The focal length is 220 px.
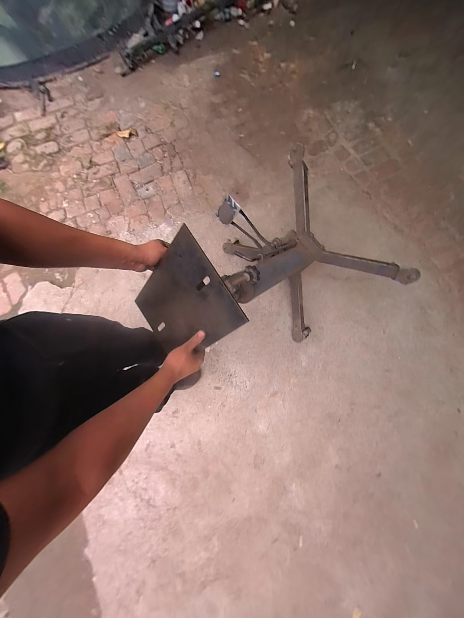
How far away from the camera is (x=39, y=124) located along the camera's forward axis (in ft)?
5.76

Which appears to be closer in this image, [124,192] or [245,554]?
[245,554]

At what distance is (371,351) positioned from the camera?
1.22m

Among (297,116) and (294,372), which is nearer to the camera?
(294,372)

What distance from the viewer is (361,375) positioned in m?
1.20

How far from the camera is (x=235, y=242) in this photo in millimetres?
1383

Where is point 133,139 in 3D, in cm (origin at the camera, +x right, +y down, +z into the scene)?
(-78.4, -134.7, 172.7)

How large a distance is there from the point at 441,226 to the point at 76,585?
8.843ft

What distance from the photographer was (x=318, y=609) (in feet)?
3.11

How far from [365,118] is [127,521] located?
284.2 centimetres

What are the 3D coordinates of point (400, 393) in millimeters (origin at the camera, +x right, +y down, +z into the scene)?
(902, 453, 1162)

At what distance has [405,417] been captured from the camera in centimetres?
113.8

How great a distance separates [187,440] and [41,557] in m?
0.86

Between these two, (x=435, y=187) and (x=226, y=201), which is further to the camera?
(x=435, y=187)

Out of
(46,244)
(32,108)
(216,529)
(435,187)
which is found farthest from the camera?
(32,108)

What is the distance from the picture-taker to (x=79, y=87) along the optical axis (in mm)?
1789

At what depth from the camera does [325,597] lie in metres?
0.96

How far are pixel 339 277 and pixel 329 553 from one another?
4.519 ft

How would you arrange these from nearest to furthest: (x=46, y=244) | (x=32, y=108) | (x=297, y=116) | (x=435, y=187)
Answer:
1. (x=46, y=244)
2. (x=435, y=187)
3. (x=297, y=116)
4. (x=32, y=108)

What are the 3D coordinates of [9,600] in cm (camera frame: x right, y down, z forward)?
(-104.9, 137.4, 102.2)

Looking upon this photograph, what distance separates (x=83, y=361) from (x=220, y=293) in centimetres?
36.6

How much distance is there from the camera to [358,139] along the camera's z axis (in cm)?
150.0

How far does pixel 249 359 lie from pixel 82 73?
104.56 inches
